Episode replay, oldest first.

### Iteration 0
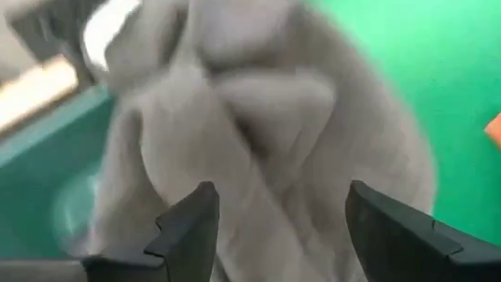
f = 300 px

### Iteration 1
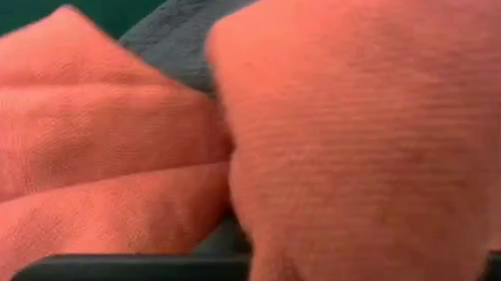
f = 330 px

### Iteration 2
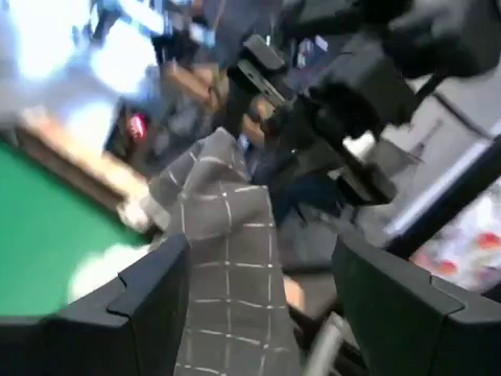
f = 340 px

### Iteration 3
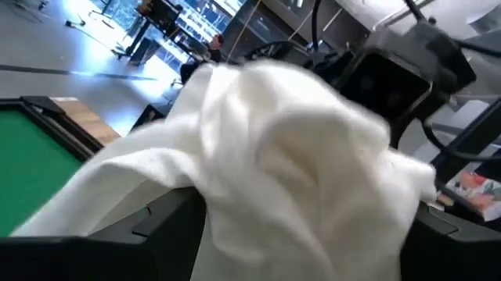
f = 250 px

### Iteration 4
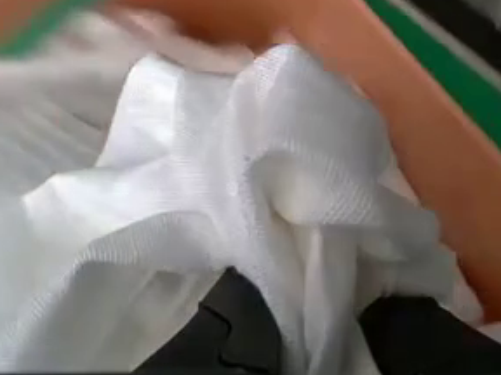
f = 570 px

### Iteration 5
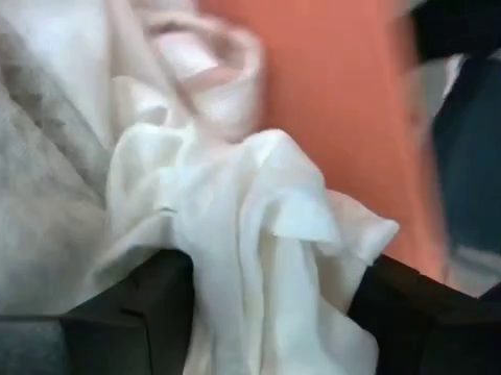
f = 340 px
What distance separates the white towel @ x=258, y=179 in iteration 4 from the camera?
Around 8.8 centimeters.
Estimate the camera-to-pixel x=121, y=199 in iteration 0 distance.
15.7 centimeters from the camera.
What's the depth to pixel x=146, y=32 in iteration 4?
Close to 22.7 centimeters.
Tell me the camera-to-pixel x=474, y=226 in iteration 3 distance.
Somewhere near 6.3 centimeters.
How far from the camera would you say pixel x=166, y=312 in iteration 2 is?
I'd estimate 7.5 centimeters.
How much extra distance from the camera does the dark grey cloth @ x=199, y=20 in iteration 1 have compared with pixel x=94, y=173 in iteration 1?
It's 5.0 centimeters farther away.
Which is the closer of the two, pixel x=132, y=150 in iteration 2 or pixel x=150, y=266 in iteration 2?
Should be pixel x=150, y=266 in iteration 2.
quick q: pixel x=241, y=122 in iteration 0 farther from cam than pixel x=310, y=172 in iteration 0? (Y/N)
N
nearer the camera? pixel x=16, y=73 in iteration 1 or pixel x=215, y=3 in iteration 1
Pixel x=16, y=73 in iteration 1 is nearer the lens.
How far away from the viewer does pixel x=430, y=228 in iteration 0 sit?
It's roughly 6.9 centimeters from the lens.
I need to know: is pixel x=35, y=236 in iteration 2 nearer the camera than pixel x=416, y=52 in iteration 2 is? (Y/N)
N
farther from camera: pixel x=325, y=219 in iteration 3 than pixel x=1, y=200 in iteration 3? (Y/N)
N
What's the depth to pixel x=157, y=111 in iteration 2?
Roughly 239.2 centimeters.
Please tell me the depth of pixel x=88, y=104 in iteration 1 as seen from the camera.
Around 10.1 centimeters.
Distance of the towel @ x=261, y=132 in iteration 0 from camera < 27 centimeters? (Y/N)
Y
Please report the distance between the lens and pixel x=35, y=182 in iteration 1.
Somewhere near 9.7 centimeters.
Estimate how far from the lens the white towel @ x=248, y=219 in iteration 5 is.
It's roughly 8.3 centimeters from the lens.
